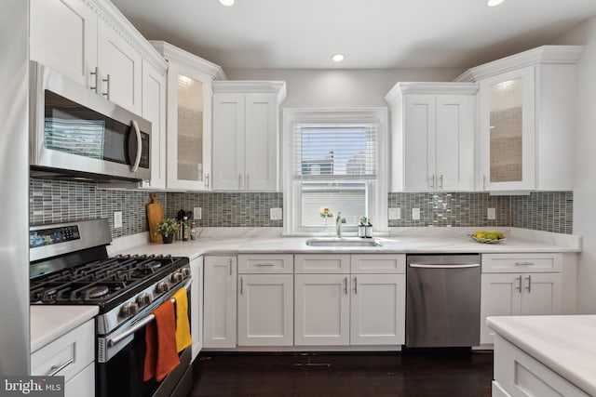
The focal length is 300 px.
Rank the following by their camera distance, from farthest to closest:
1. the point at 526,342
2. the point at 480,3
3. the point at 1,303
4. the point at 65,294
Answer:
the point at 480,3 > the point at 65,294 > the point at 526,342 > the point at 1,303

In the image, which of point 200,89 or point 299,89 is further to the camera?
point 299,89

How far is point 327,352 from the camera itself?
2.52 m

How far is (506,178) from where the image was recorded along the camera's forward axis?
2.62 metres

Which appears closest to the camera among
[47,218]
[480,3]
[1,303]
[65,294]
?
[1,303]

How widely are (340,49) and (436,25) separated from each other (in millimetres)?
795

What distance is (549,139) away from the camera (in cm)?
246

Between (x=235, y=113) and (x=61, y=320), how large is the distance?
83.2 inches

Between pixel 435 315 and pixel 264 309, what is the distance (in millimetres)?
1388

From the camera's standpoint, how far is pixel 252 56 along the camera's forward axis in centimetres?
283

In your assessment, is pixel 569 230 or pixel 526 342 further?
pixel 569 230

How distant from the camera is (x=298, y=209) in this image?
3188 mm

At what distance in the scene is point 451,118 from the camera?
279 cm

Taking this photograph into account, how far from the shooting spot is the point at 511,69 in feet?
8.41

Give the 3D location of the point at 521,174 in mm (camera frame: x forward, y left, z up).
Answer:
(2535, -1906, 206)

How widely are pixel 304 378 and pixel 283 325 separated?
41 centimetres

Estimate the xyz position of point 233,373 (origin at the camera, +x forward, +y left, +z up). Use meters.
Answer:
(2.27, 0.49, -1.33)

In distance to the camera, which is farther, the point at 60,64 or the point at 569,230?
the point at 569,230

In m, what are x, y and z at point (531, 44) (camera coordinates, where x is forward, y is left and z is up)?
(2.69, -2.11, 1.40)

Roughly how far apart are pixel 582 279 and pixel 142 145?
3.43 meters

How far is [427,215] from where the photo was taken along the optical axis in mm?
3105

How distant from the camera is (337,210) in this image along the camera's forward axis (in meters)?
3.20

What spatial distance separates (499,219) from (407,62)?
189 centimetres
